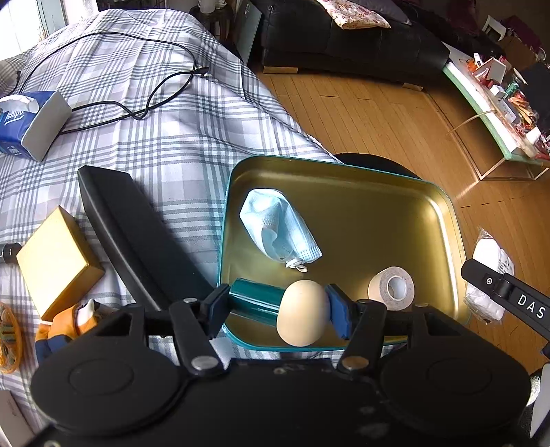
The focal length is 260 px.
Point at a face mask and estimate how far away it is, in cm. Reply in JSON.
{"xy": [274, 224], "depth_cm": 21.3}
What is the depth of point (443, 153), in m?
1.006
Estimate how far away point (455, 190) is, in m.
0.921
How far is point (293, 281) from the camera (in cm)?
25.6
